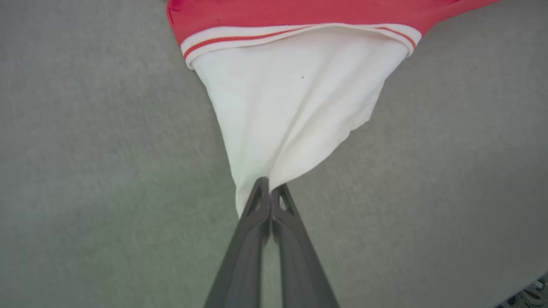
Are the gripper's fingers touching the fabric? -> Yes, they are.
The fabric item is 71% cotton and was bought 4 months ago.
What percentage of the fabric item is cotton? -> 71%
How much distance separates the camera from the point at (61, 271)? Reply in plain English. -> I'd estimate 132 millimeters.
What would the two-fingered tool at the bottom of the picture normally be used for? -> It is normally used for gripping and picking things up.
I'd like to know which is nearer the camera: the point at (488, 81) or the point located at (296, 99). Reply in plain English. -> Going with the point located at (296, 99).
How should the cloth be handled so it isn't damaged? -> Grip it gently and avoid yanking it.
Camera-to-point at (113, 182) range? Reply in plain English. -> 144 millimeters.
